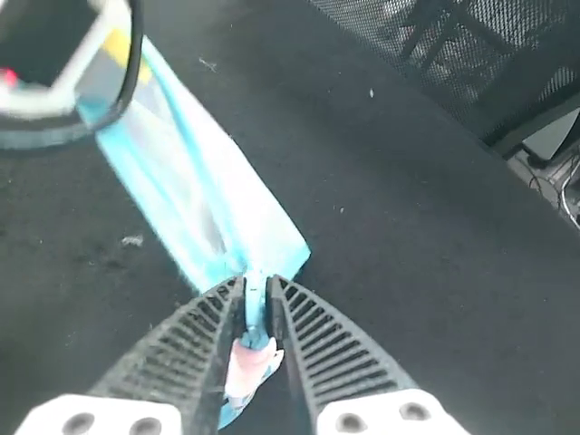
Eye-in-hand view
Give the depth of the surface at (497,83) relative to the camera. Use centimeters. Just the number.
46.8

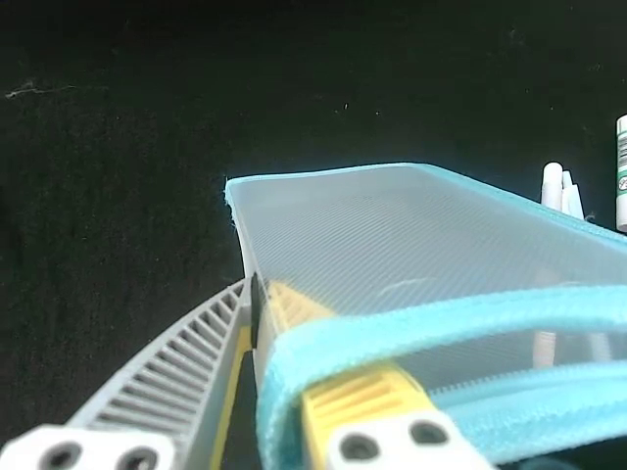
Give the depth of the surface at (294,103) relative to the camera. Use centimeters. Just the number.
35.9

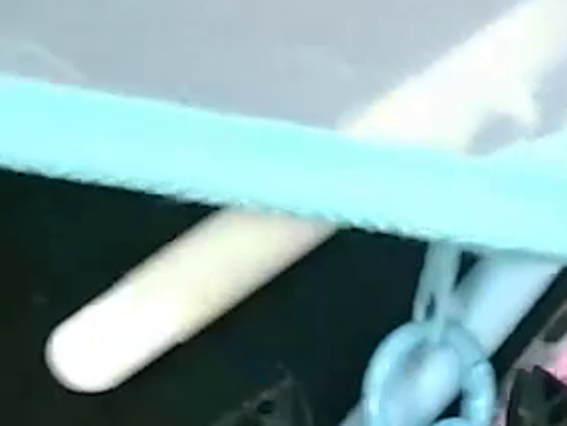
Give the depth of the cream pen at (223,276) relative to the camera. Use centimeters. Just the number.
13.4

